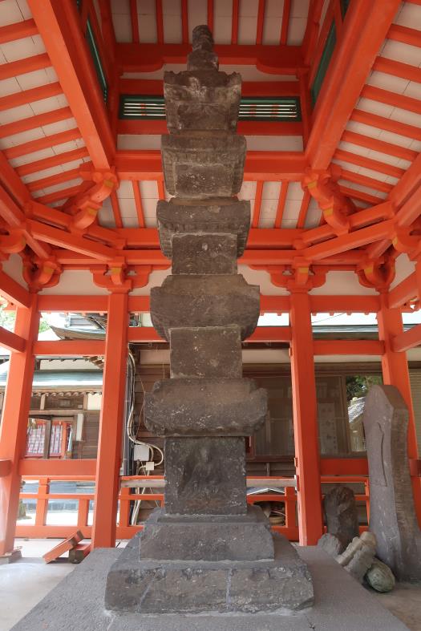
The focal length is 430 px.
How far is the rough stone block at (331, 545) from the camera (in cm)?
503.9
